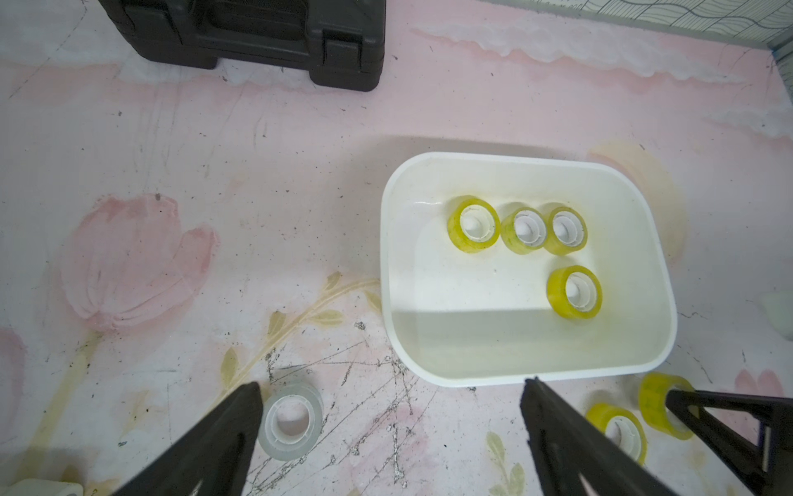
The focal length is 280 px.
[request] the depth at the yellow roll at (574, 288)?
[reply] Along the camera's viewing axis, the yellow roll at (574, 288) is 28.6 cm out.
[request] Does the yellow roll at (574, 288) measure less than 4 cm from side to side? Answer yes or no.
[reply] No.
